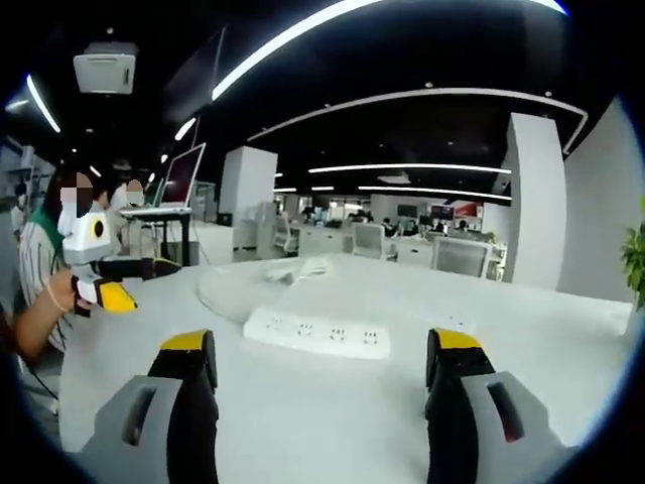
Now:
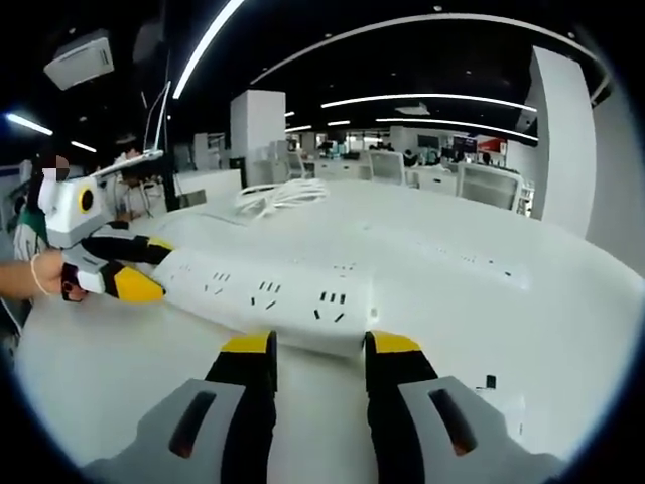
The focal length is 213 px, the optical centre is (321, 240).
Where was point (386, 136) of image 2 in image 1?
[366, 203]
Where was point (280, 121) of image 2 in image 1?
[270, 182]
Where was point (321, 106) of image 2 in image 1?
[309, 171]
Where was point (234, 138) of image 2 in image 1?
[224, 192]
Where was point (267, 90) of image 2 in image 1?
[262, 149]
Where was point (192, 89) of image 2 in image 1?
[194, 135]
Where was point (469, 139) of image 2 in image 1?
[446, 207]
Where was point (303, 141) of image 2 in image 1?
[287, 203]
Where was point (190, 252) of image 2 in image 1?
[272, 312]
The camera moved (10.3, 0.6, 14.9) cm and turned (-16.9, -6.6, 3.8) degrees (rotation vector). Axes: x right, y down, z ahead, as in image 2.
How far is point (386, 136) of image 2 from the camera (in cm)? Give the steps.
Match in image 1: (366, 203)
Lens distortion: too large to triangulate
Depth ≈ 472.7 cm
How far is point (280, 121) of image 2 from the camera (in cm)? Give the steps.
Match in image 1: (270, 182)
Lens distortion: too large to triangulate
Depth ≈ 406.6 cm
